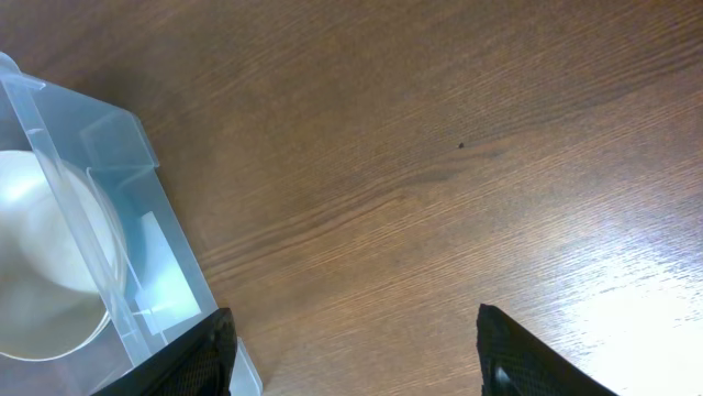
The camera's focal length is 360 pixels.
[request] State whether the container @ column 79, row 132 appears left or right of the gripper.
[reply] left
[request] How far does the hand have to reach forward to get level with the container, in mm? Digits only.
[reply] 221
